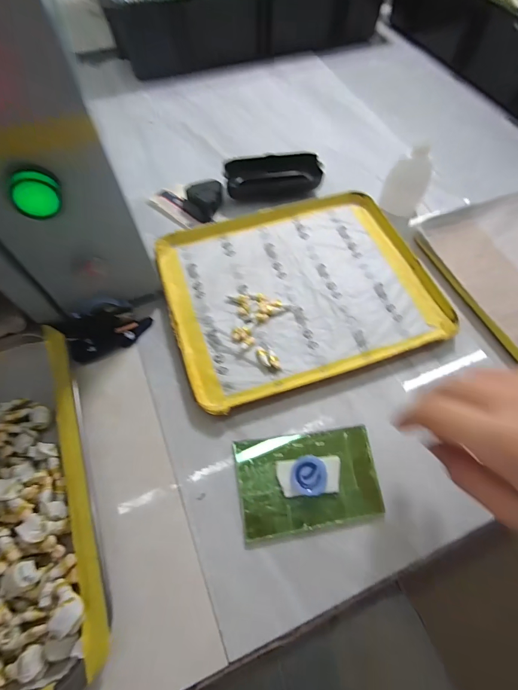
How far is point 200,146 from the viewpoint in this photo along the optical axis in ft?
1.450

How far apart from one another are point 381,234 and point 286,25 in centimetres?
41.1

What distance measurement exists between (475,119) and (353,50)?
0.253 m

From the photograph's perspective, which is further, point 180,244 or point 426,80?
point 426,80

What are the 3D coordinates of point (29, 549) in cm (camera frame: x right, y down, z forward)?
(-14.9, 13.2, 21.7)

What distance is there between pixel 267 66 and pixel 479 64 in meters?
0.308

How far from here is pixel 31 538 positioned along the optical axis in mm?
213

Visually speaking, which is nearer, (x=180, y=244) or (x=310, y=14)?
(x=180, y=244)

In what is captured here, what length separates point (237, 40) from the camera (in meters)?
0.504

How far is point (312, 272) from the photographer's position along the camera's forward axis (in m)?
0.344

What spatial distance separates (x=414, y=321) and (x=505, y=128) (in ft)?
1.119

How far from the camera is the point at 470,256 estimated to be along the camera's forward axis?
347 millimetres

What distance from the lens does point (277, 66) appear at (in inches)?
20.69

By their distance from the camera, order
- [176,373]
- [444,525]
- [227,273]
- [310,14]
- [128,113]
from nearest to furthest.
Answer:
[444,525]
[176,373]
[227,273]
[128,113]
[310,14]

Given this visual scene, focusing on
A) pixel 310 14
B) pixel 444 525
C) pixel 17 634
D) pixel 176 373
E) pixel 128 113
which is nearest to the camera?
pixel 17 634

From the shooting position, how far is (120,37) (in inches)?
18.49

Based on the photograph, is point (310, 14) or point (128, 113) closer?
point (128, 113)

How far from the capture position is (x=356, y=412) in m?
0.280

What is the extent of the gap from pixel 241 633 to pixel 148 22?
2.244ft

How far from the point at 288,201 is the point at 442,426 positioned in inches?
12.34

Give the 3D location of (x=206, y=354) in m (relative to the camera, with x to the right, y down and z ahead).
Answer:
(-0.047, 0.009, 0.301)

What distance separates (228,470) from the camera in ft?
0.844

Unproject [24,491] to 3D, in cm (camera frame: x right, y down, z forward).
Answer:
(-15.9, 9.9, 22.8)
